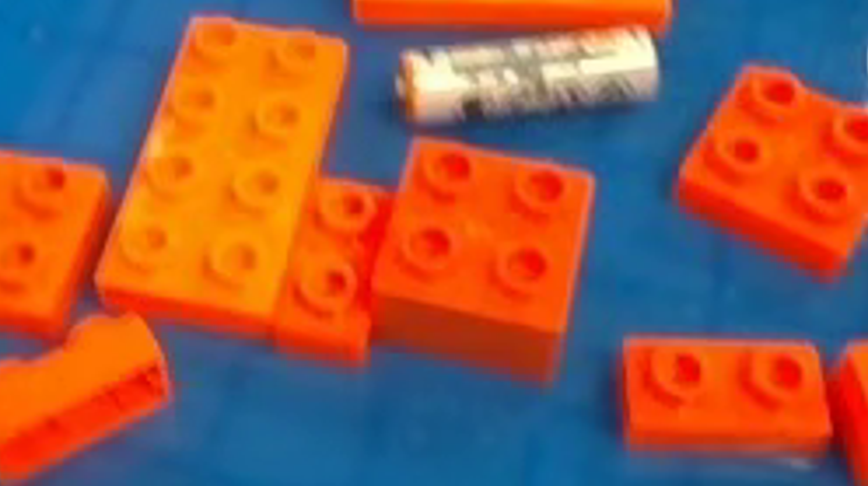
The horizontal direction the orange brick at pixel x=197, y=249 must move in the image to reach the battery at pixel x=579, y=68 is right.
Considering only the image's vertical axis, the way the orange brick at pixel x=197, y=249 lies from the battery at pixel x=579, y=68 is down.
